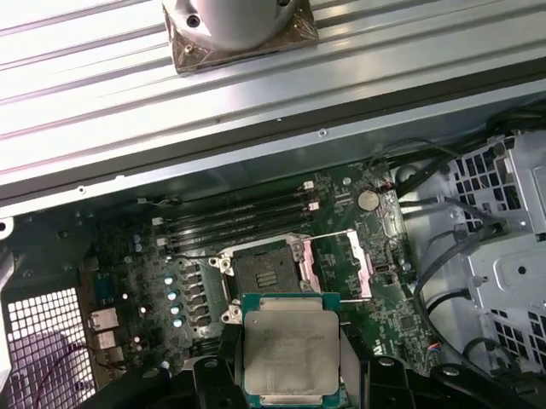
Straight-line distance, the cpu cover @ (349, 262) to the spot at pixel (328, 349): one hundred eighty-three millimetres.
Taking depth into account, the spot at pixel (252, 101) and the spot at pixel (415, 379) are three hundred sixteen millimetres apart.
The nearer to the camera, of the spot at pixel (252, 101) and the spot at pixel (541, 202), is the spot at pixel (541, 202).
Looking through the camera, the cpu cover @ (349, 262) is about three hundred twenty-eight millimetres away.
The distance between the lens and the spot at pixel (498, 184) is two hundred seventy-five millimetres.
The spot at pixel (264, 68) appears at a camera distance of three hundred sixty-eight millimetres.
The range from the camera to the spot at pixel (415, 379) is one hundred ten millimetres.
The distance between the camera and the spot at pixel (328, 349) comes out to one hundred fifty-three millimetres.
